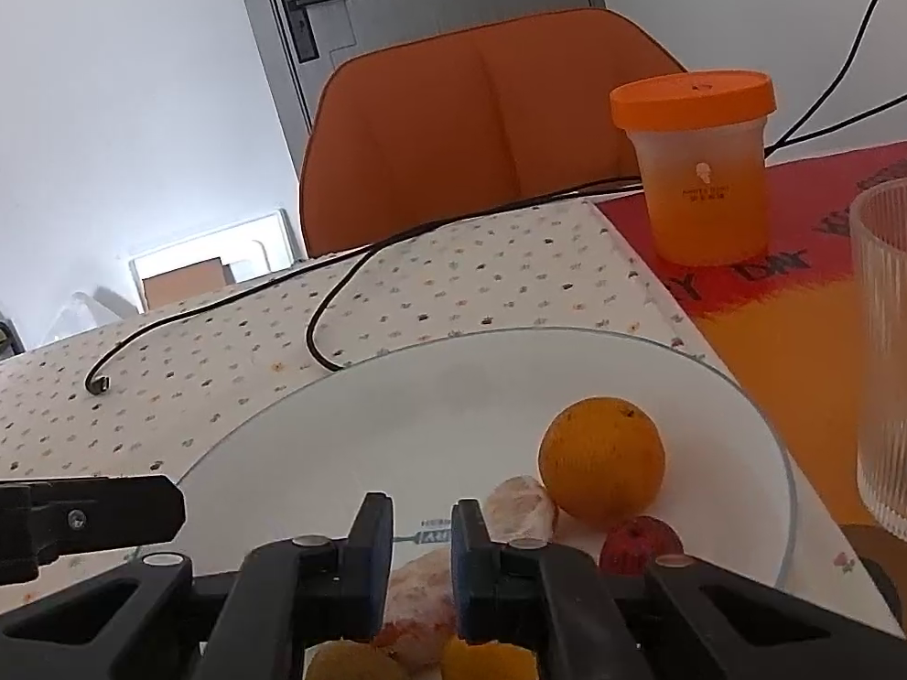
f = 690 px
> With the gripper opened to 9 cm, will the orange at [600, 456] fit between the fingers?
Yes.
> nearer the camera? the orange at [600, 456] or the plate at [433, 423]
The orange.
